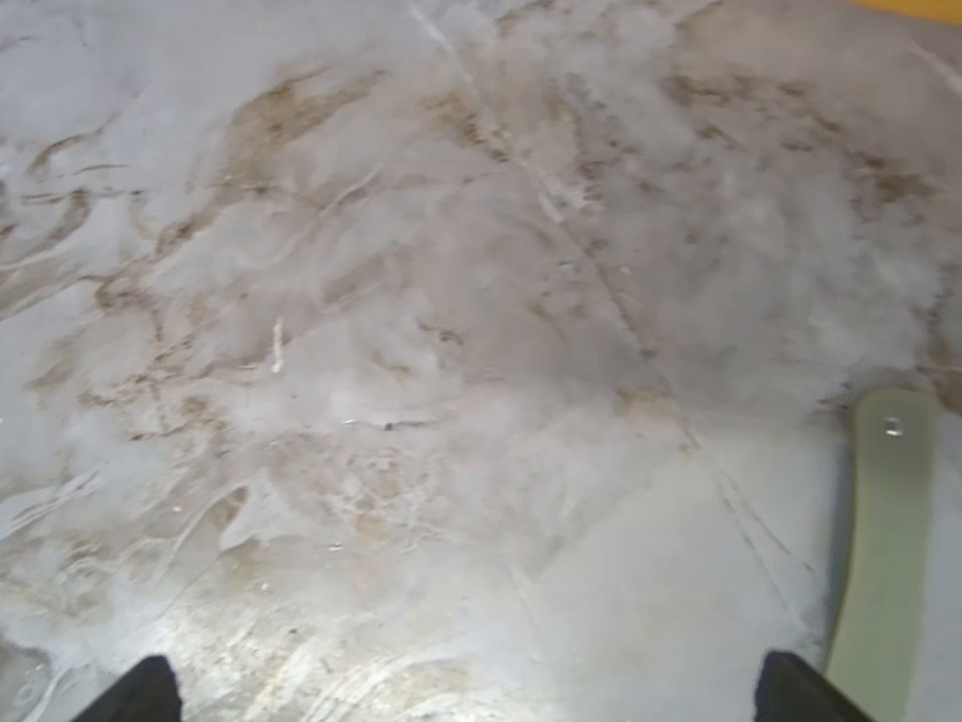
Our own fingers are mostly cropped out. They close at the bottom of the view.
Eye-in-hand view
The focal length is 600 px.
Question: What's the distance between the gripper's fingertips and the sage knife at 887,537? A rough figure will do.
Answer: 6 inches

